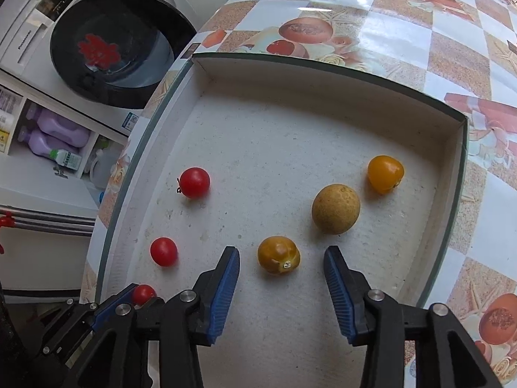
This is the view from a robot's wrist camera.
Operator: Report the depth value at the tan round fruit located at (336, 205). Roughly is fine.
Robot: Somewhere near 11 centimetres.
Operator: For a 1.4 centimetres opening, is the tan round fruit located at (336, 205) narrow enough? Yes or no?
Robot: No.
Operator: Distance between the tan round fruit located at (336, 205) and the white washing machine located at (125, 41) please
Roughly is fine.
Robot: About 86 centimetres apart.
